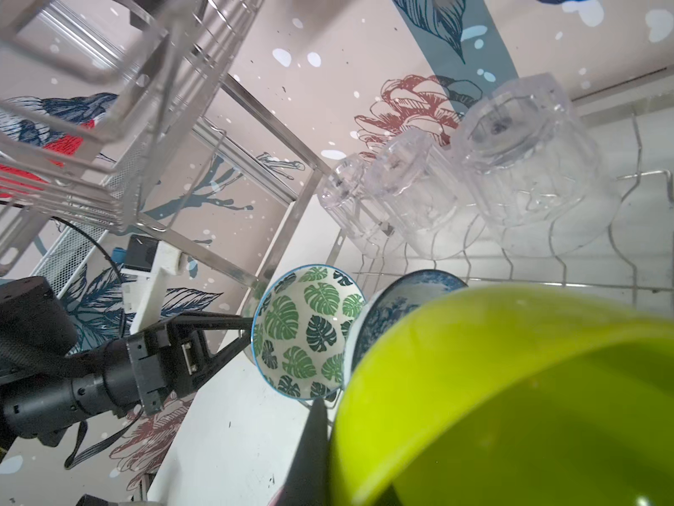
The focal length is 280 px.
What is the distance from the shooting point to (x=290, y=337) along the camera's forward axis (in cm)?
31.5

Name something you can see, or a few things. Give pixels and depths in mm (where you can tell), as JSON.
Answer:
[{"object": "lime bowl", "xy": [548, 394]}, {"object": "green-leaf bowl", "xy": [302, 332], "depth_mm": 322}]

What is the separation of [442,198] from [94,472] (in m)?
0.86

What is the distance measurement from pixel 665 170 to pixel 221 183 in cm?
79.7

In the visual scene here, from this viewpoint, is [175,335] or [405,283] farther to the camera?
[175,335]

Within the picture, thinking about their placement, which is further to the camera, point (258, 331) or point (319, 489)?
point (258, 331)

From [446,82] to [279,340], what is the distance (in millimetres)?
383

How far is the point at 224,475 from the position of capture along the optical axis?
44.2 centimetres

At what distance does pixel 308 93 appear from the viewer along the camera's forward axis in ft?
1.68

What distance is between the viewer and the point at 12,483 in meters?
0.54

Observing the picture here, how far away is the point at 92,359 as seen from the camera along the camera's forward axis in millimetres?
260

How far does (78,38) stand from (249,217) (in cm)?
48.5

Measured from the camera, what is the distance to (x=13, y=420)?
0.24 m

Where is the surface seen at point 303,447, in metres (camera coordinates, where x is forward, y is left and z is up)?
(0.072, 0.008, -0.046)

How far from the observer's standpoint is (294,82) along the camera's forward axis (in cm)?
50.3

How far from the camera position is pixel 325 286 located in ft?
1.04

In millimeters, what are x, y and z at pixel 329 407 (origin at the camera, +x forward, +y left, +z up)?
(288, 7, -145)

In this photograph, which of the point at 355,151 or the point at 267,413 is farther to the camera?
the point at 355,151
